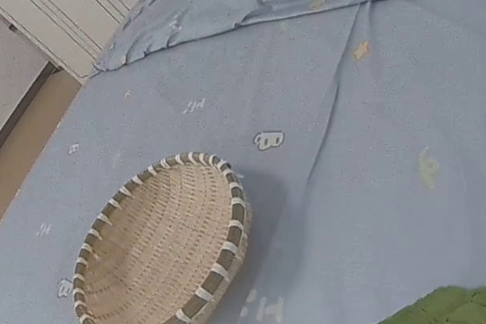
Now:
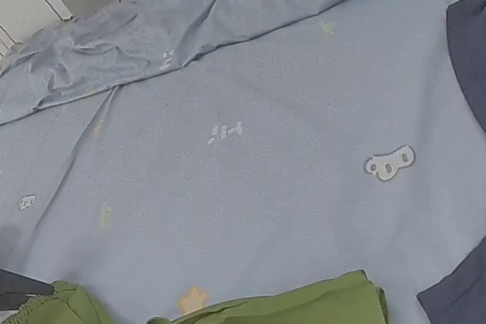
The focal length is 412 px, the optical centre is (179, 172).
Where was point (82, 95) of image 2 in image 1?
[310, 10]
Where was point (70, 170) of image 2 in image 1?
[337, 103]
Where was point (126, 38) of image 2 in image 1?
out of view
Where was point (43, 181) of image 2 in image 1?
[291, 115]
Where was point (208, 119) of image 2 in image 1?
out of view
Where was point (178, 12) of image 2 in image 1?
out of view
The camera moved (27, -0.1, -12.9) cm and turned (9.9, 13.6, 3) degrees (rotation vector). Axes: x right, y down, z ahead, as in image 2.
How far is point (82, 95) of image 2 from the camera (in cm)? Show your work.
In image 1: (310, 10)
Lens distortion: too large to triangulate
Estimated depth ~ 89.8 cm
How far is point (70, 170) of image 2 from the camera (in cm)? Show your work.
In image 1: (337, 103)
Lens distortion: too large to triangulate
Estimated depth ~ 70.7 cm
